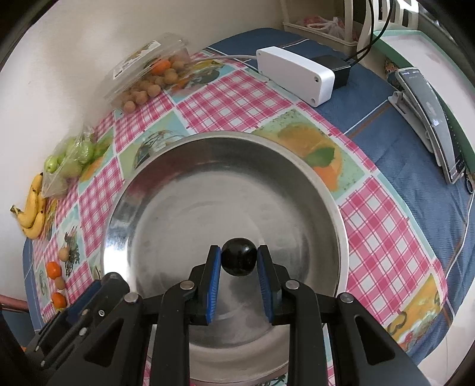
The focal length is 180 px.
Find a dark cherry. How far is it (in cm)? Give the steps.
Location: (238, 252)
Opposite edges: (238, 237), (238, 276)
Apparent span = 276 - 237 = 39 px
Actual span ≈ 2.7 cm
Distance from the camera = focal length · actual span / apparent span = 180 · 2.7 / 39 = 12.5 cm
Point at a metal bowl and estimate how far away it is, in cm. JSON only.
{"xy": [211, 188], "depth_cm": 18.3}
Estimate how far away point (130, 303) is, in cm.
6.2
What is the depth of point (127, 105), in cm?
26.9
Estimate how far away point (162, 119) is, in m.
0.240
